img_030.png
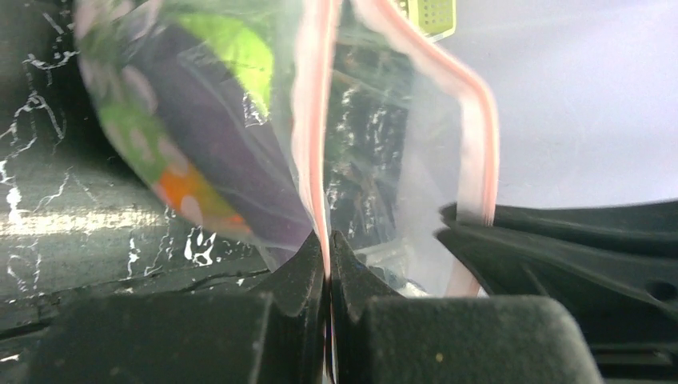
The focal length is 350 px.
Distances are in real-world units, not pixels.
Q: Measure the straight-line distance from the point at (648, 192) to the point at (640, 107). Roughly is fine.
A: 15 centimetres
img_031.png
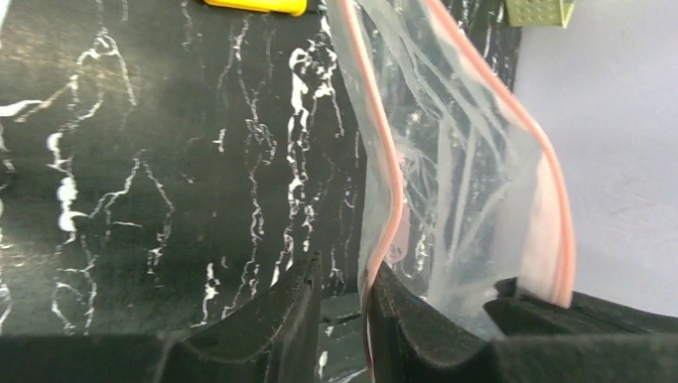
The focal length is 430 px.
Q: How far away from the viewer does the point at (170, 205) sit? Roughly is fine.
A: 28 centimetres
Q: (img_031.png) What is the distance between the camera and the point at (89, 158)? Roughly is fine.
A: 24 centimetres
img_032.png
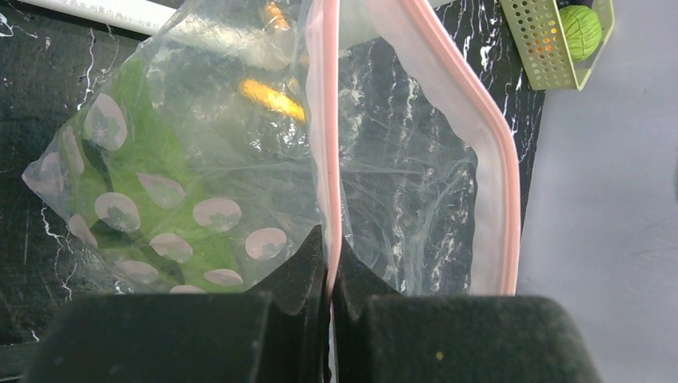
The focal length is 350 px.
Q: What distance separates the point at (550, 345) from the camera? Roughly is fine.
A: 3 centimetres
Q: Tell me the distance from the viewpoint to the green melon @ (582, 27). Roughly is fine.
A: 59 centimetres
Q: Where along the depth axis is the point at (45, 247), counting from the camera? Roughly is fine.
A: 27 centimetres
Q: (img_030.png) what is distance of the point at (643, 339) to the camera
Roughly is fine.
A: 14 centimetres
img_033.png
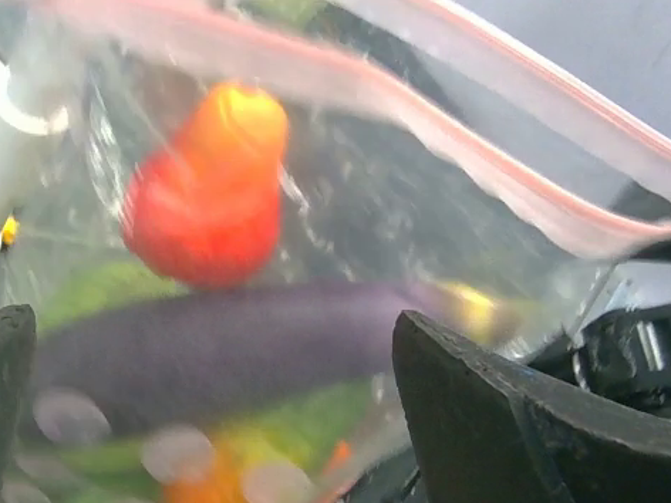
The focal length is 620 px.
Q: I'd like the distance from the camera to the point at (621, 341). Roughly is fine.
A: 55 centimetres
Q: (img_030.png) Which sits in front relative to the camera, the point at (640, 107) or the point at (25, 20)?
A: The point at (25, 20)
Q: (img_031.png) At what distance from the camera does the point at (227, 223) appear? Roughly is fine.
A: 31 centimetres
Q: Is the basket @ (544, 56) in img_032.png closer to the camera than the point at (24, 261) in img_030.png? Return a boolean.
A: False
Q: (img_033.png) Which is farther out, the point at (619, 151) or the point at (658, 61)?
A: The point at (658, 61)
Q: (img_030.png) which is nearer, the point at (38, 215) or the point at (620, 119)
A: The point at (38, 215)
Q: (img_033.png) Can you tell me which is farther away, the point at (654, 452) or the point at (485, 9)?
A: The point at (485, 9)
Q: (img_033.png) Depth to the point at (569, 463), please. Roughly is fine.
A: 8 centimetres
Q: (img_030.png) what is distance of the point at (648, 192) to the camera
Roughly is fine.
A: 60 centimetres
